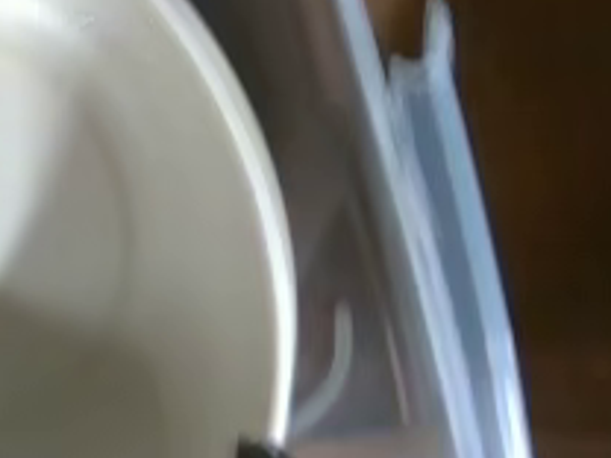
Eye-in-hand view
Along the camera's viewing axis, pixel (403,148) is 0.216 metres out.
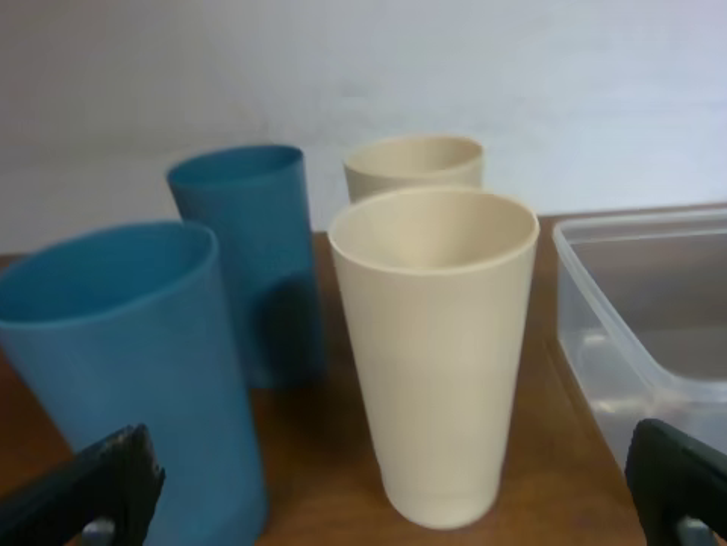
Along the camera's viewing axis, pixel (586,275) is 0.297 metres out.
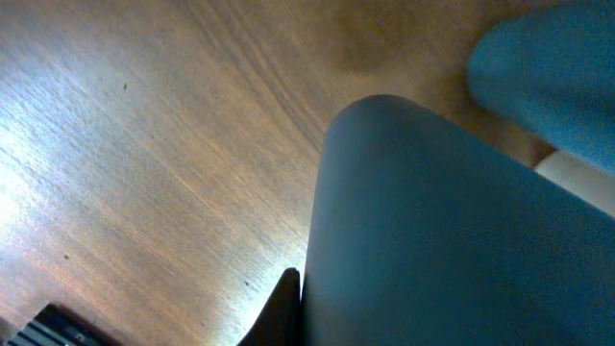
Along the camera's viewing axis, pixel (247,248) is 0.296 metres out.
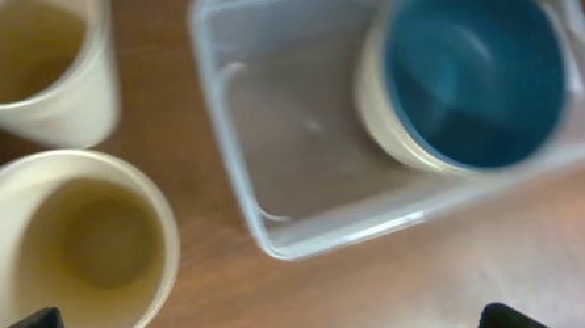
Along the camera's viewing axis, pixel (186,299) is 0.343 metres out.
